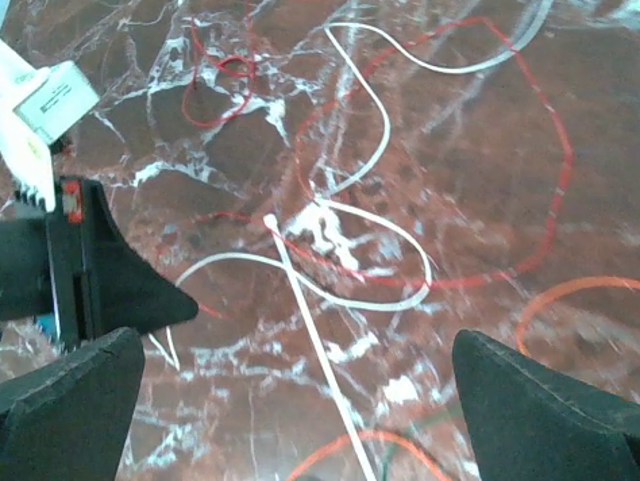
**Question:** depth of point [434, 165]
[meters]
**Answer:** About 0.358 m.

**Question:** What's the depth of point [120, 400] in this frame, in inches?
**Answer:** About 5.1 in.

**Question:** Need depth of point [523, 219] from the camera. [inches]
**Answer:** About 12.9 in.

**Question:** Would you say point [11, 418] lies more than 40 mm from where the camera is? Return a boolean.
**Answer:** True

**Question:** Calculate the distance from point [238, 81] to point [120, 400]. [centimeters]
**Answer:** About 35.7 cm.

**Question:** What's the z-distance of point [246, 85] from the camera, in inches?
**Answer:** About 17.3 in.

